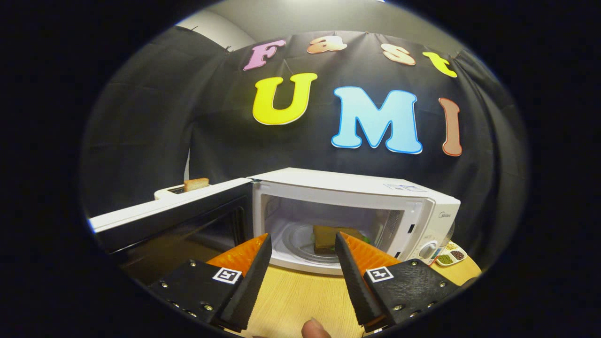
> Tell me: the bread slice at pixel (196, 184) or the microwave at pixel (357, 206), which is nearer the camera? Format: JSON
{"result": "microwave"}
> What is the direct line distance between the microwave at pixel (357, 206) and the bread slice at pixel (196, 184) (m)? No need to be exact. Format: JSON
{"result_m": 0.45}
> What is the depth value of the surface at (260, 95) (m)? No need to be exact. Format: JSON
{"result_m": 0.62}
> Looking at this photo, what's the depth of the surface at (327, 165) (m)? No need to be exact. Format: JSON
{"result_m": 0.57}
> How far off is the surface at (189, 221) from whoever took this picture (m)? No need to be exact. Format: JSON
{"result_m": 0.11}
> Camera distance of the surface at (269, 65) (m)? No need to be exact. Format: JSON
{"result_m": 0.62}
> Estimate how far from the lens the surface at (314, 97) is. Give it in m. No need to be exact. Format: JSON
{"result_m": 0.56}
